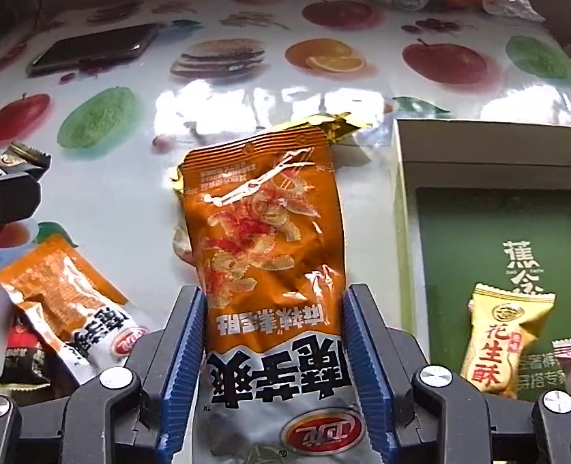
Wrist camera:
Find the distance between point <266, 29> and point <170, 380>. Answer in centimetres.
about 42.4 cm

Point <544, 80> to point <82, 152>, how far, in centimetres?
about 42.0 cm

Could you tell me how far apart point <149, 20> and point <108, 333> really are, in centimetres?
about 44.3 cm

How far off is point <149, 20> from whoever took this picture, in centimetres?
about 48.3 cm

Estimate how far from the lens point <266, 29> is. Answer in centimetres.
about 42.4 cm

